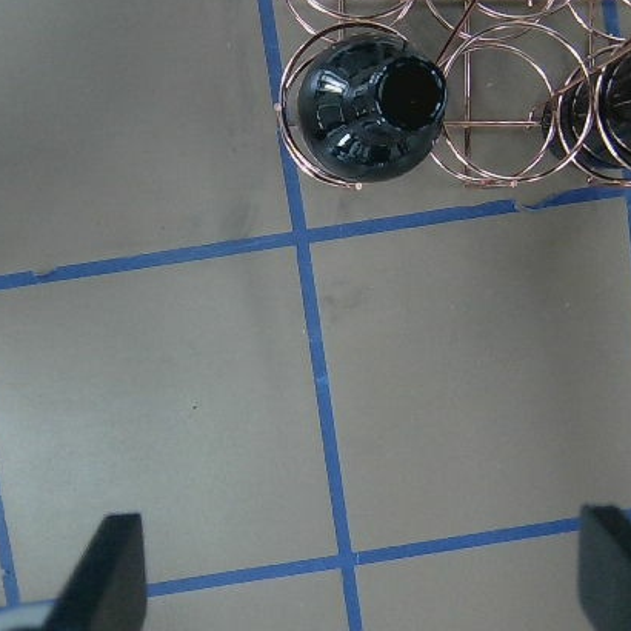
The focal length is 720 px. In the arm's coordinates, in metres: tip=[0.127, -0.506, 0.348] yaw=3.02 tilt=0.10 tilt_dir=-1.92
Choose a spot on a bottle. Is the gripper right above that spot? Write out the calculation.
Bottle: pixel (370, 96)
Spot straight below the gripper: (311, 335)
Offset right in the image ≈ 0.017 m
Offset up in the image ≈ 0.116 m
Image right, in the arm's axes = (cos(yaw), sin(yaw)) = (cos(3.02), sin(3.02)) = (-0.993, 0.121)
Image up, in the arm's axes = (-sin(yaw), cos(yaw)) = (-0.121, -0.993)
Move = offset right × image right + offset up × image up = 0.017 × (-0.993, 0.121) + 0.116 × (-0.121, -0.993) = (-0.031, -0.113) m
New position = tip + move = (0.127, -0.506) + (-0.031, -0.113) = (0.096, -0.619) m
Length of the move = √((-0.031)² + (-0.113)²) = 0.117 m
Lined up (within 0.02 m)? 0.117 ≥ 0.02, so no
